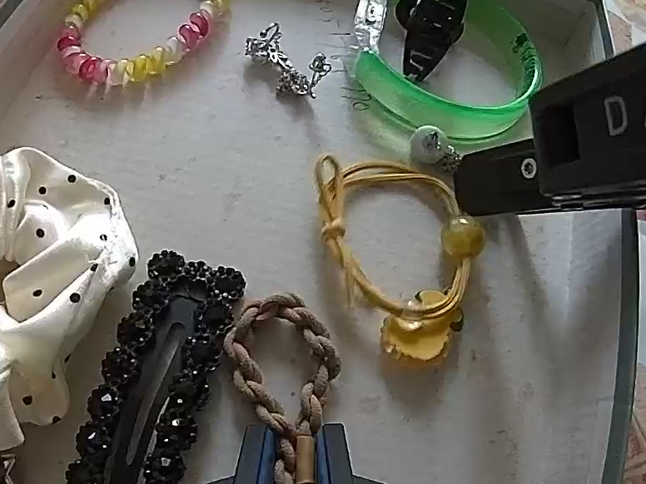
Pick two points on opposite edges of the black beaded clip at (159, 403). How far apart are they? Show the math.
True span: about 2.6 cm
Endpoints: (101, 384), (196, 415)
Apparent span = sqrt((196 - 101)^2 + (415 - 384)^2) = 100 px
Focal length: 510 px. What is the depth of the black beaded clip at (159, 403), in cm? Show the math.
Distance = focal length * true span / apparent span = 510 * 2.6 / 100 = 13.3 cm
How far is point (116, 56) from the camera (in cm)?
16.1
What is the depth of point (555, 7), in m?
0.168
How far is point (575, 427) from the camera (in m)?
0.129
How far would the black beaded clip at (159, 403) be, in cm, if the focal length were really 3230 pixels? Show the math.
Distance = focal length * true span / apparent span = 3230 * 2.6 / 100 = 84.0 cm
